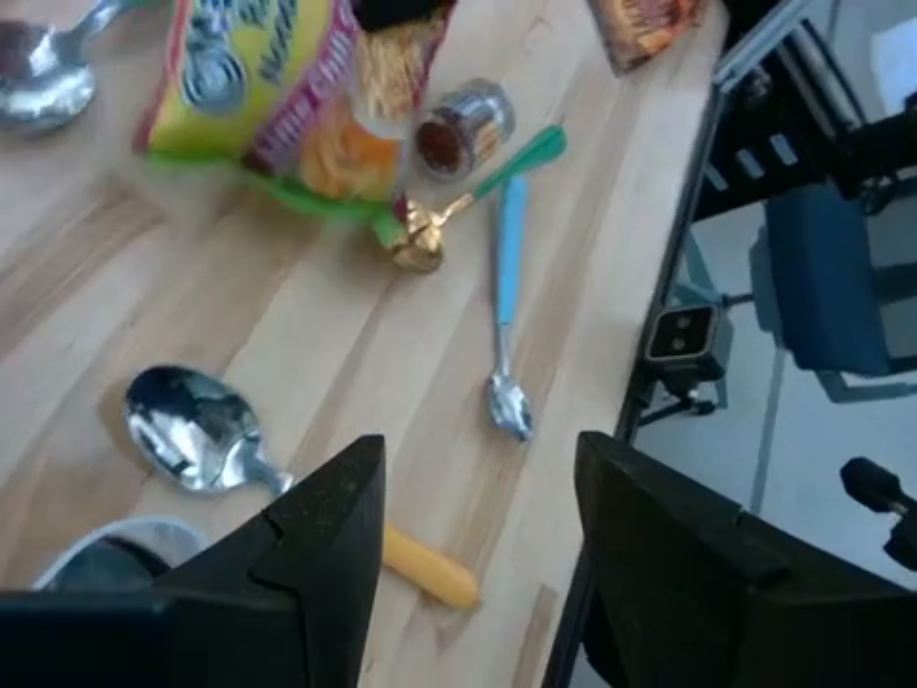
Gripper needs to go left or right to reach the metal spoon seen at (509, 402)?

Right.

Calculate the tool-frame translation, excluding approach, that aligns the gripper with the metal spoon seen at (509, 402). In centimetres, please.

Right: 3.2 cm / down: 8.3 cm.

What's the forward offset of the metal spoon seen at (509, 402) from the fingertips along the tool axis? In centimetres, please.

Around 20.3 cm.

